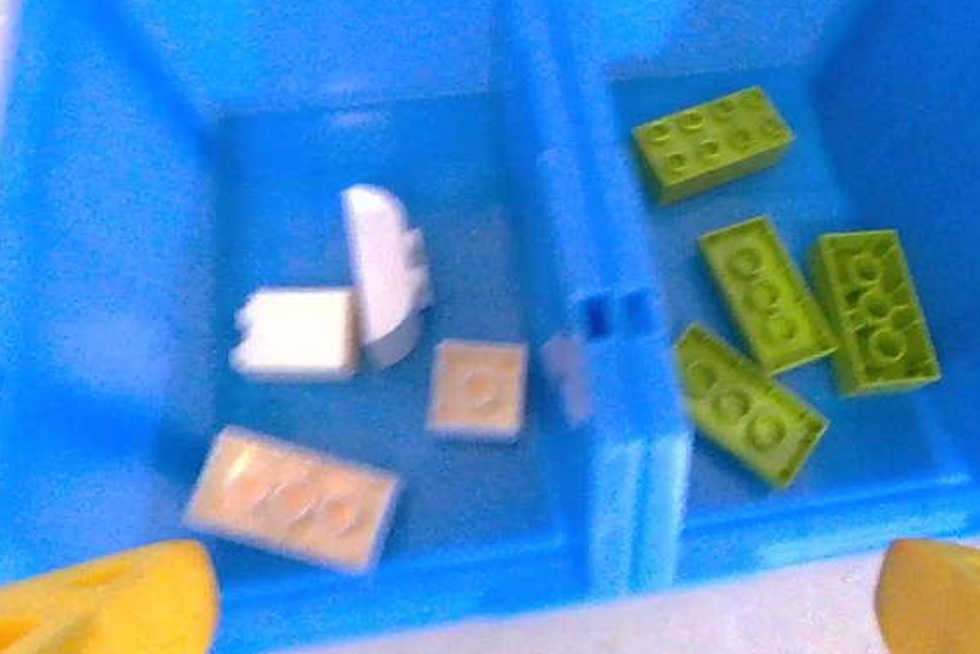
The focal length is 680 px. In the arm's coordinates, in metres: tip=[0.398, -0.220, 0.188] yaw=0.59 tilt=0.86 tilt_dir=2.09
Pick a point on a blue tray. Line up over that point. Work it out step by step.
Blue tray: at (566, 147)
Spot straight below the gripper: (511, 596)
Gap right in the image ~ 0.011 m
Gap up in the image ~ 0.110 m
Image right, in the arm's axes = (cos(yaw), sin(yaw)) = (cos(0.59), sin(0.59)) = (0.831, 0.556)
Image up, in the arm's axes = (-sin(yaw), cos(yaw)) = (-0.556, 0.831)
Move = gap right * image right + gap up * image up = 0.011 * (0.831, 0.556) + 0.110 * (-0.556, 0.831) = (-0.052, 0.098) m
Target = tip + move = (0.398, -0.220) + (-0.052, 0.098) = (0.346, -0.122) m
Distance to move = sqrt((-0.052)**2 + 0.098**2) = 0.111 m
Lined up before the move (within 0.02 m)? 0.111 >= 0.02, so no
